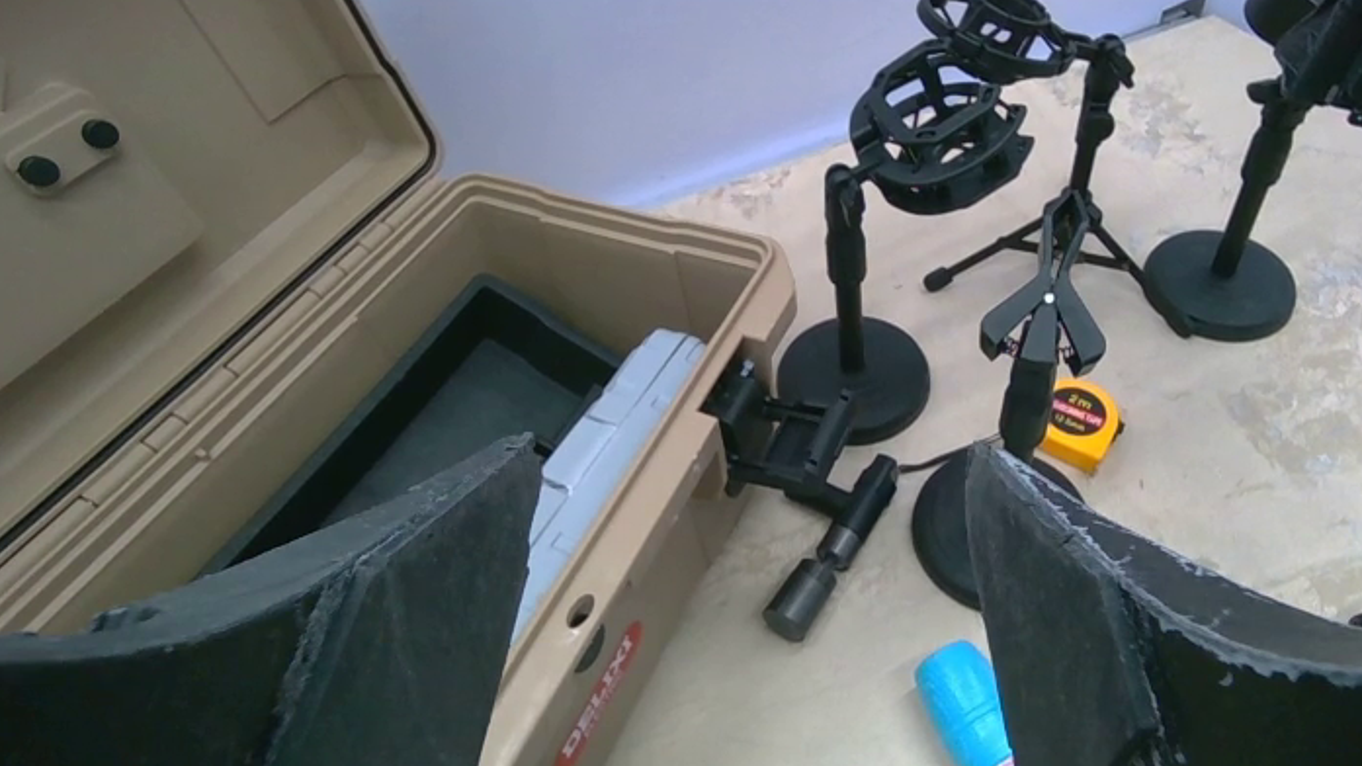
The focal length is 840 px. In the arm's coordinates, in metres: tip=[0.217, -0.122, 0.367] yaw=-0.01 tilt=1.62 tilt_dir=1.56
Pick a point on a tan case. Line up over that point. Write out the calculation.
Tan case: at (192, 237)
Spot straight below the gripper: below the picture
Gap right in the picture ≈ -0.309 m
Gap up in the picture ≈ 0.238 m
Picture right, in the arm's axes = (cos(yaw), sin(yaw)) = (cos(-0.01), sin(-0.01)) = (1.000, -0.010)
Picture up, in the arm's axes = (-sin(yaw), cos(yaw)) = (0.010, 1.000)
Move = gap right × picture right + gap up × picture up = -0.309 × (1.000, -0.010) + 0.238 × (0.010, 1.000) = (-0.307, 0.241) m
Target = tip + move = (0.217, -0.122) + (-0.307, 0.241) = (-0.090, 0.119) m
Distance to move = √((-0.307)² + 0.241²) = 0.390 m
Lined up to begin with (within 0.02 m)? 0.390 ≥ 0.02, so no
